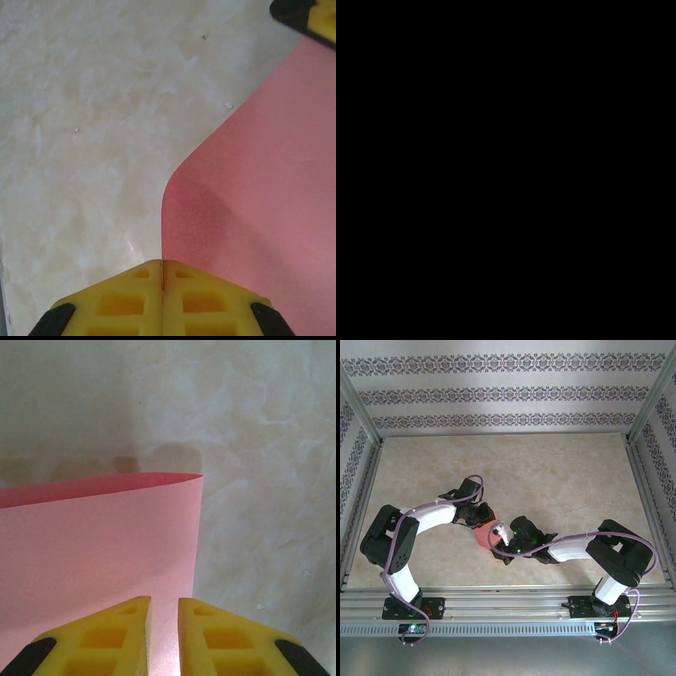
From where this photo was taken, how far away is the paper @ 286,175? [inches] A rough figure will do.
5
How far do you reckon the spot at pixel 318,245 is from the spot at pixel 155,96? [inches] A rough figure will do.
5
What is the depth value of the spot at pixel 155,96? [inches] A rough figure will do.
7
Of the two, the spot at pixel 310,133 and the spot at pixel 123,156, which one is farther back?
spot at pixel 123,156
